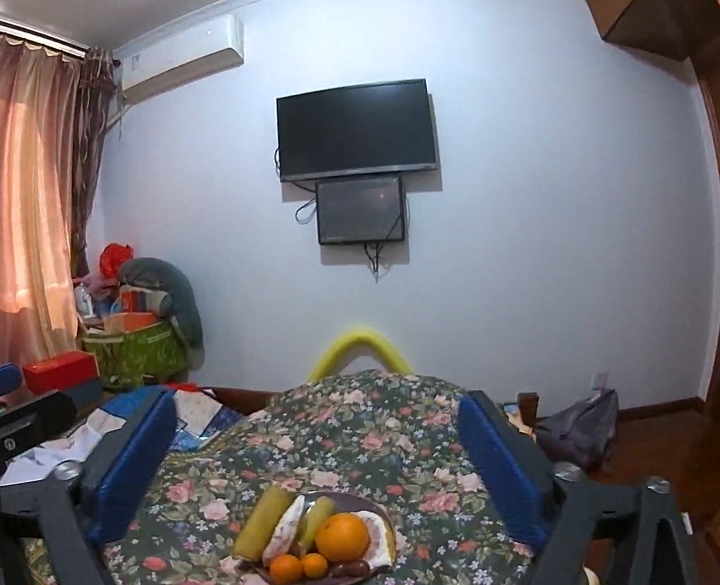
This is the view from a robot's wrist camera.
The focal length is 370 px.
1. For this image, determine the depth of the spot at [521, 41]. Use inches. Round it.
Depth: 55 in.
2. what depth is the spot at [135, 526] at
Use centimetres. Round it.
The camera is 36 cm from the spot at [135, 526].
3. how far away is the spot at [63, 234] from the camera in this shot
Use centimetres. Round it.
Depth: 152 cm.
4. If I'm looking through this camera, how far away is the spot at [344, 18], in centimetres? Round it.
Approximately 153 cm.
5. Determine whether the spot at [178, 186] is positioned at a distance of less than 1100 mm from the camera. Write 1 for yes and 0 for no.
0
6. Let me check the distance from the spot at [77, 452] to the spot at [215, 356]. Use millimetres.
Close to 1212 mm.
